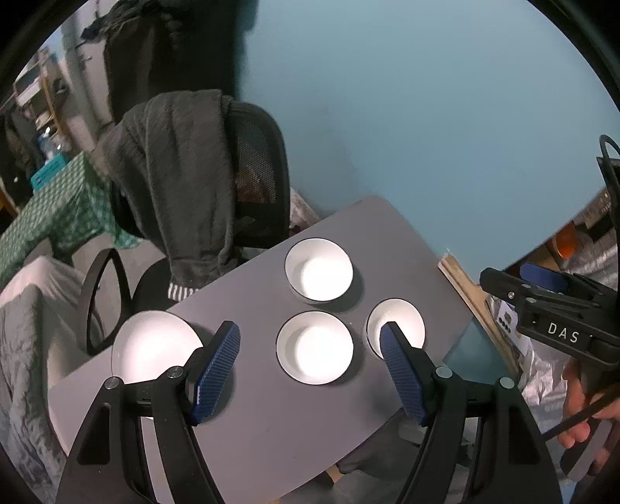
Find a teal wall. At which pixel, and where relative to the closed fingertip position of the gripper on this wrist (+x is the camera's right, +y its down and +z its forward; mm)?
[426,116], offset (218, -300, 208)

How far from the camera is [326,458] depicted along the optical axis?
0.286m

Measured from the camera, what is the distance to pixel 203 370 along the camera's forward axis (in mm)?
73

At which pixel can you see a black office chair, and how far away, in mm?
(248, 186), 456 mm

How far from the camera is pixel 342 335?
0.343m

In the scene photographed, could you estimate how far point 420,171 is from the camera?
16.64 inches

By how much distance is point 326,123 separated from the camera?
0.550 m

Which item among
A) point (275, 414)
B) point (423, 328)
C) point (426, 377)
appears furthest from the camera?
point (423, 328)

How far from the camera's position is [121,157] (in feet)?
1.069

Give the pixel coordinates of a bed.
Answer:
(23, 318)

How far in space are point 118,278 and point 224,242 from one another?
348 millimetres

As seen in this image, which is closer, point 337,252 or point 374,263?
point 337,252

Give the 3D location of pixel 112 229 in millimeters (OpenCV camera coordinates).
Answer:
(-1125, -181, 1009)

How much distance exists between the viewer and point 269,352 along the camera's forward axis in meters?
0.358

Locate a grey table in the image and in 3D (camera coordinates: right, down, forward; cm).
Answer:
(271, 427), at (-5.7, 25.8, 30.2)

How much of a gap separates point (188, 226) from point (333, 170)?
1.373 ft

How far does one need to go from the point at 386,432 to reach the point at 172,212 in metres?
1.229

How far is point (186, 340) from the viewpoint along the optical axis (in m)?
0.320

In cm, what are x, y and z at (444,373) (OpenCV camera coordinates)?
(4.9, 4.1, 6.9)

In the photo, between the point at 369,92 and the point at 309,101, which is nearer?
the point at 369,92

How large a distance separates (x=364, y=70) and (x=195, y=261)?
61.9 centimetres
